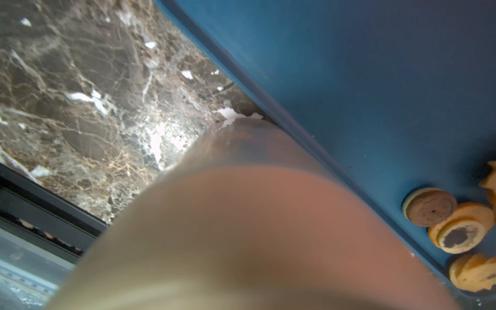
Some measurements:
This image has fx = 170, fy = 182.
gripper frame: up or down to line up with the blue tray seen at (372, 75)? up
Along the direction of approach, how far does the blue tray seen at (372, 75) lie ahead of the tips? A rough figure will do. 6 cm
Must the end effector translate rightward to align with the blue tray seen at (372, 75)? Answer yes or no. yes
